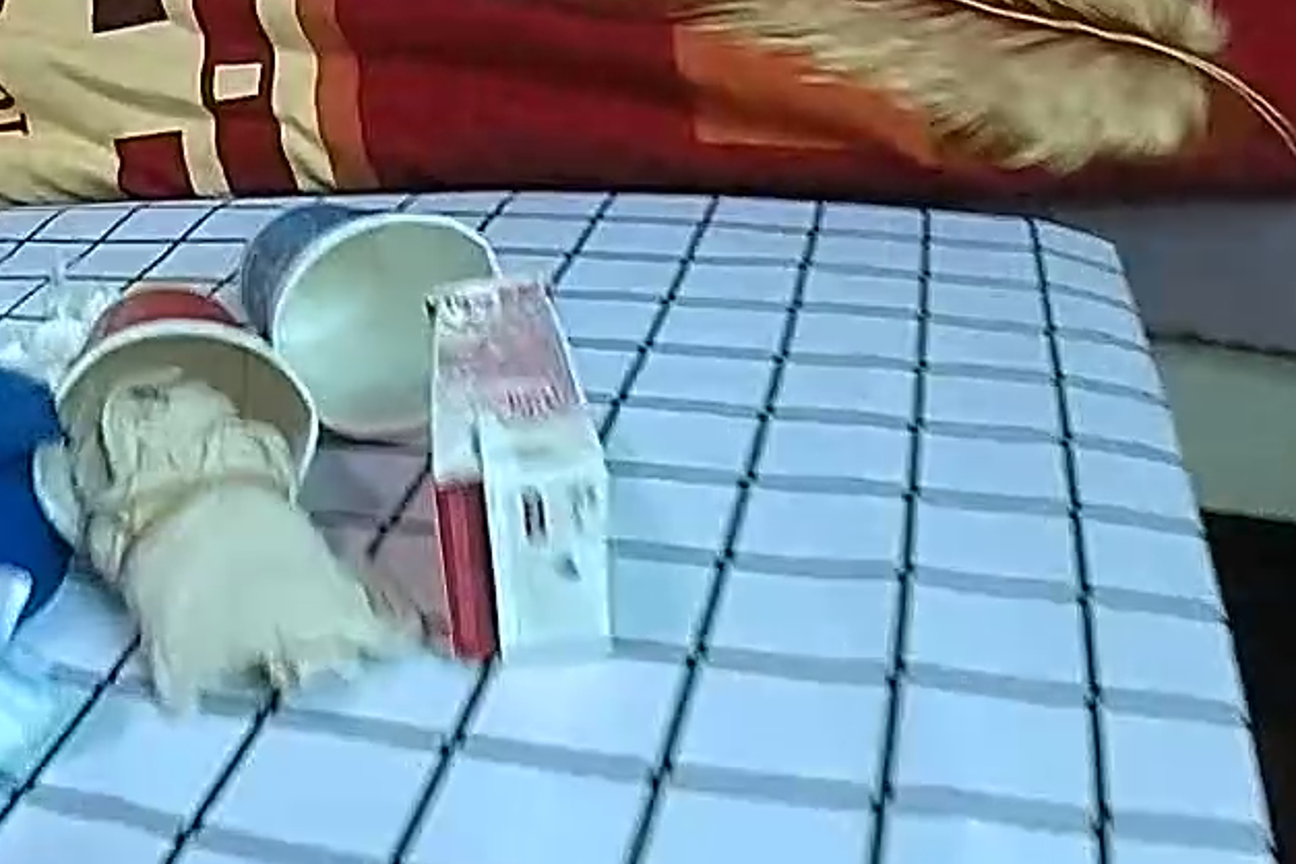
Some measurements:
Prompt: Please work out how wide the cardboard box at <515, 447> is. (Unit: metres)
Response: 0.037 m.

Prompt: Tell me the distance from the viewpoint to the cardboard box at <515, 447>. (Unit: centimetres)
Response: 27.2 cm.

